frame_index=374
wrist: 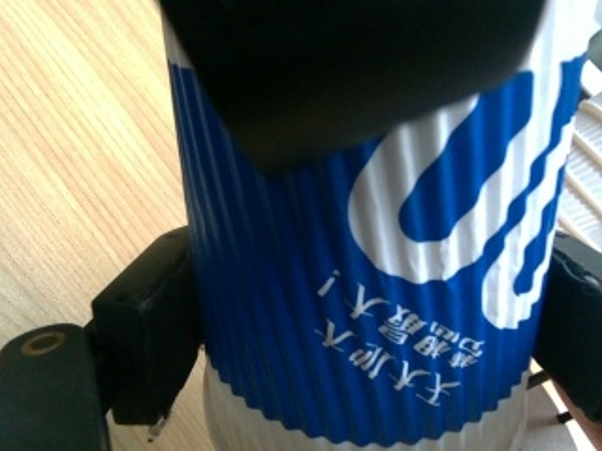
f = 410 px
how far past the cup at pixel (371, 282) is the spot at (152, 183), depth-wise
About 14.4 centimetres
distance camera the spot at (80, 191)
About 16.5 centimetres
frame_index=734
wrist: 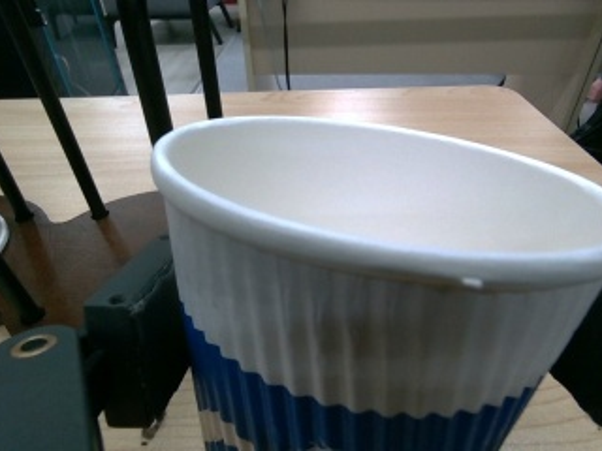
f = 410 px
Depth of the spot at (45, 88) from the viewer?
About 16.8 centimetres
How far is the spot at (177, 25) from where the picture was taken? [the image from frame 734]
About 340.6 centimetres
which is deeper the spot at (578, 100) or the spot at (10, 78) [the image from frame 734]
The spot at (578, 100)
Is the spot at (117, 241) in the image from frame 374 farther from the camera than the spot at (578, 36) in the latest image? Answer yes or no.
No
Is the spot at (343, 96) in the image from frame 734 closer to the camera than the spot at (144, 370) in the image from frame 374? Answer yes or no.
No
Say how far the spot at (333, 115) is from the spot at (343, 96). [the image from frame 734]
About 4.3 centimetres
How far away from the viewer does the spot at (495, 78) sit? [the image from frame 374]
About 4.2 centimetres
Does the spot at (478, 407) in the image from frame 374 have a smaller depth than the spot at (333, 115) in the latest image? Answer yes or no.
Yes
